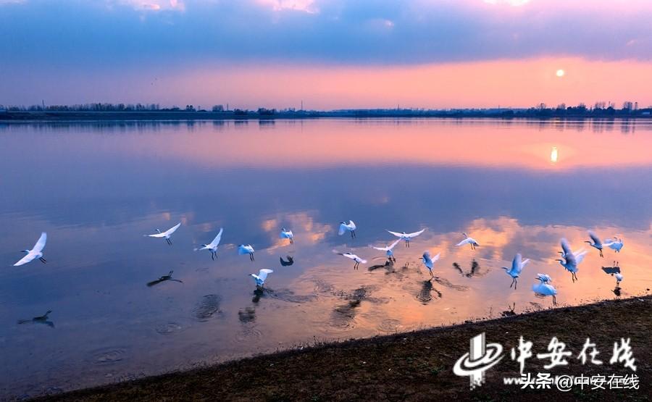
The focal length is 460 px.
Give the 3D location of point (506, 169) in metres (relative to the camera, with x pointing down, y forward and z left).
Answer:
(-2.12, 30.59, -12.02)

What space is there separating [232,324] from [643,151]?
4367 centimetres

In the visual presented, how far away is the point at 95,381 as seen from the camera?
24.4 feet

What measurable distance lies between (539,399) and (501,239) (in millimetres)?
8742

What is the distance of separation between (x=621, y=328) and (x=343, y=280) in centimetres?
574

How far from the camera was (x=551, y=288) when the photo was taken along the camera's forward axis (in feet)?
31.8

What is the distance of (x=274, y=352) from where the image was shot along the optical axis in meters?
8.10

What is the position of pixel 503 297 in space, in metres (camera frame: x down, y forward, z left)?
(2.17, 10.34, -4.00)

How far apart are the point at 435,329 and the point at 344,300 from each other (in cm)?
225

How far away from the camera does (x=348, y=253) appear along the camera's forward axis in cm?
1326

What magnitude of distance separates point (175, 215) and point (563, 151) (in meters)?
38.2

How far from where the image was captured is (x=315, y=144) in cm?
5044

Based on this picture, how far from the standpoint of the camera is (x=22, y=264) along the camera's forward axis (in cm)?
1229

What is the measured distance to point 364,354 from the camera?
766cm

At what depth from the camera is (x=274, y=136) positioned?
64188 millimetres

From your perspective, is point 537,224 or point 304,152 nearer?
point 537,224

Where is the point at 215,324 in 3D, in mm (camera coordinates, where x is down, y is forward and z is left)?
(2485, 9281, 2229)

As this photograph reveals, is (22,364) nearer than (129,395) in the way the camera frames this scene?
No

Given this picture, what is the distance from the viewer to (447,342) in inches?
313

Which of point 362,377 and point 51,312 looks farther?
point 51,312

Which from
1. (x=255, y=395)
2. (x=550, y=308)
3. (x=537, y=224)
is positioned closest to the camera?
(x=255, y=395)

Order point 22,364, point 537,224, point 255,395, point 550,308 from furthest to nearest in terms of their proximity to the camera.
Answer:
point 537,224 → point 550,308 → point 22,364 → point 255,395

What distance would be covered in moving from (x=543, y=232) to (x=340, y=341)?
9952mm
